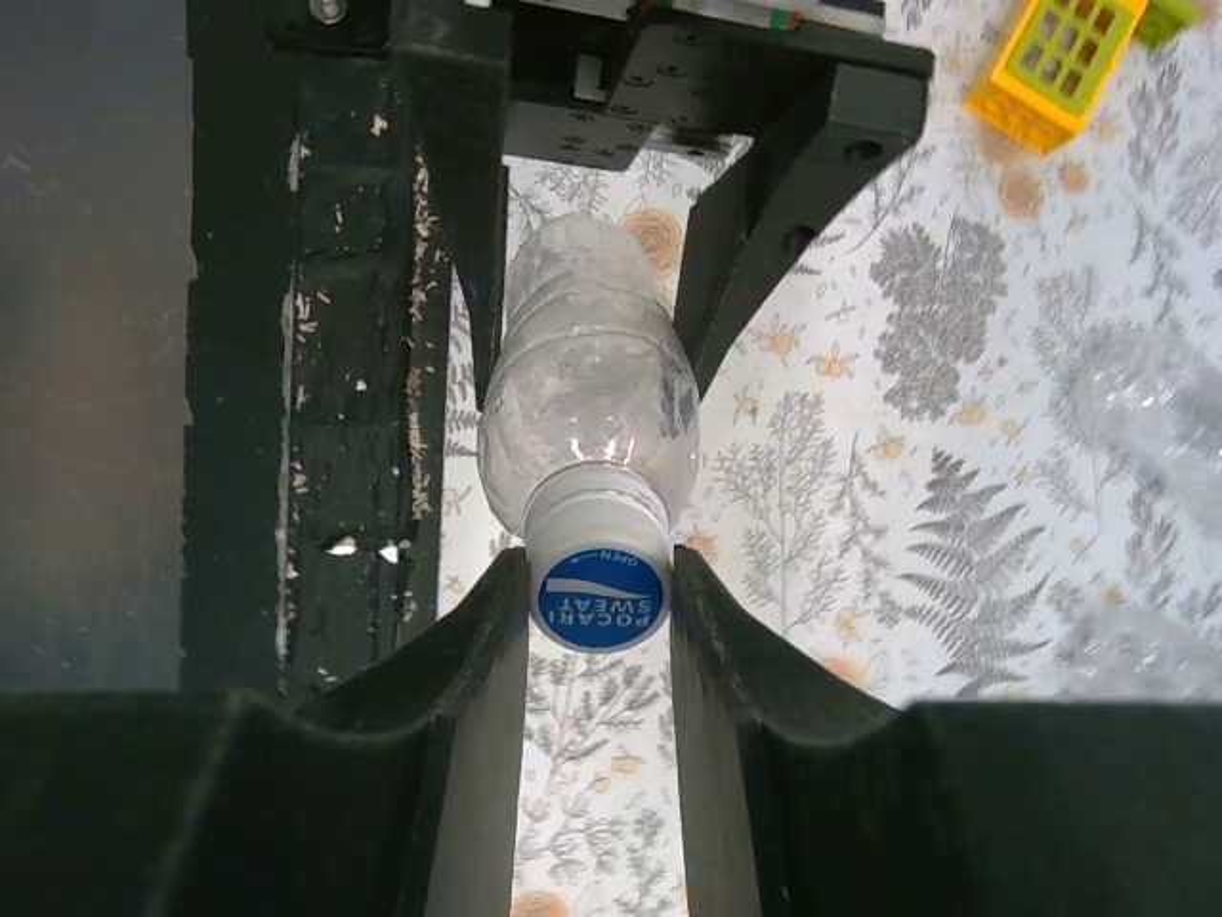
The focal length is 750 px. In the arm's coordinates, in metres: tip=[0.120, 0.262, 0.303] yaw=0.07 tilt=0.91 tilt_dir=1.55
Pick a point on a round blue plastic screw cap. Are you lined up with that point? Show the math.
Round blue plastic screw cap: pixel (596, 595)
Going straight down, the gripper lands at: (604, 563)
Offset right in the picture: about -0.002 m
Offset up in the picture: about -0.005 m
Picture right, in the arm's axes = (cos(yaw), sin(yaw)) = (cos(0.07), sin(0.07)) = (0.998, 0.070)
Picture up, in the arm's axes = (-sin(yaw), cos(yaw)) = (-0.070, 0.998)
Move = offset right * picture right + offset up * picture up = -0.002 * (0.998, 0.070) + (-0.005) * (-0.070, 0.998) = (-0.002, -0.005) m
Goal = tip + move = (0.120, 0.262) + (-0.002, -0.005) = (0.118, 0.257) m
Distance to move = sqrt((-0.002)^2 + (-0.005)^2) = 0.005 m
Lined up (within 0.02 m)? 0.005 < 0.02, so yes
